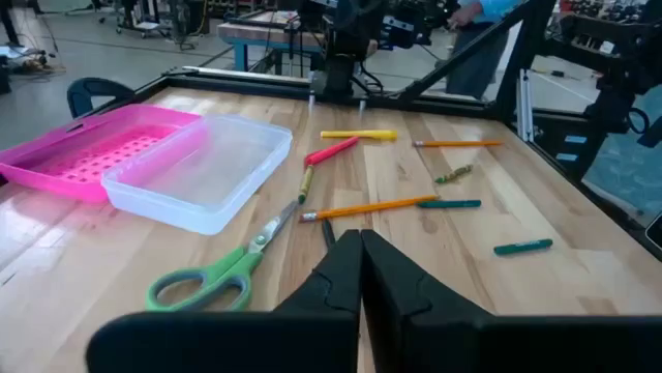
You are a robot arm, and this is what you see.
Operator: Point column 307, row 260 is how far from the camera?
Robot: About 31.3cm
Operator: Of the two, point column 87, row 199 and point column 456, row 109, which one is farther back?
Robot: Point column 456, row 109
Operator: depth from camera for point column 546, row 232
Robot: About 38.9cm
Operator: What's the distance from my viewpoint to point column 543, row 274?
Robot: About 32.9cm
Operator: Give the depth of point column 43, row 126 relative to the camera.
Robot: About 244.4cm
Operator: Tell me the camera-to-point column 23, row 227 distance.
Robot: About 31.0cm
